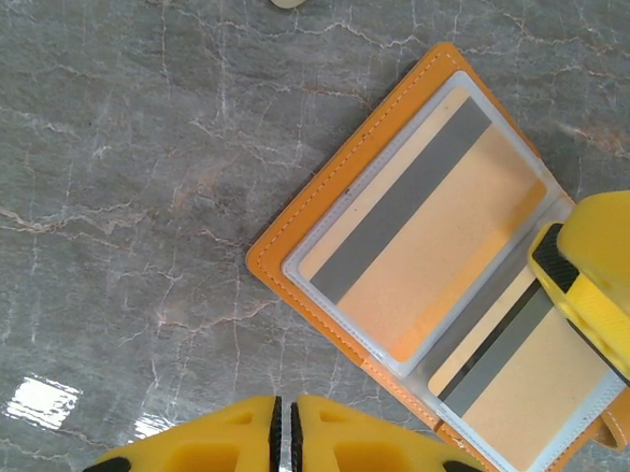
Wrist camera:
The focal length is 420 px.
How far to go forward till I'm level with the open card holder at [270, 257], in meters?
Still 0.059 m.
